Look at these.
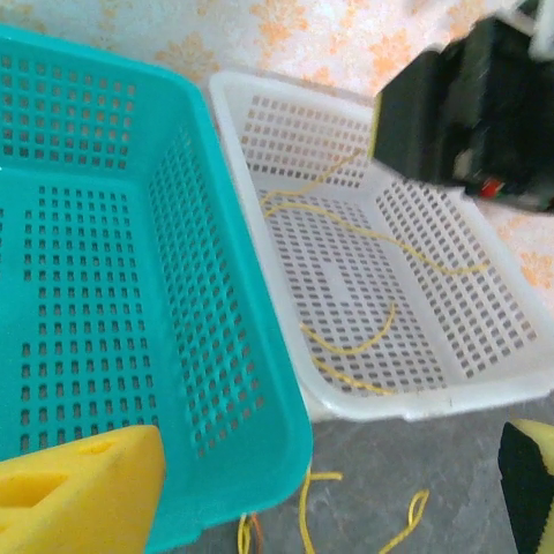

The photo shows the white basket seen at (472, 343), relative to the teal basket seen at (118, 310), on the right.
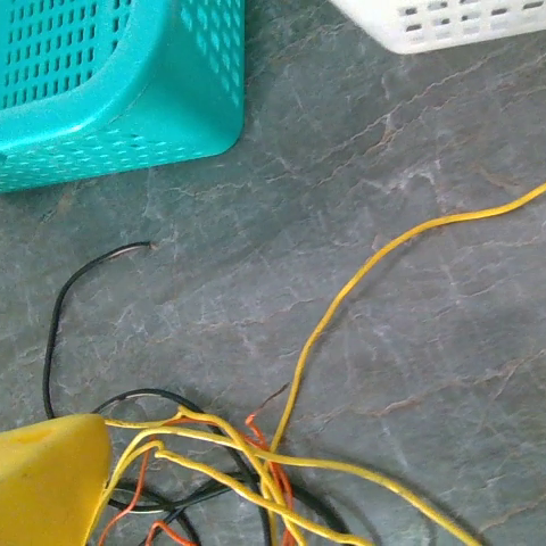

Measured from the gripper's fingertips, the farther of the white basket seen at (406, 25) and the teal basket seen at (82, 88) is the white basket.
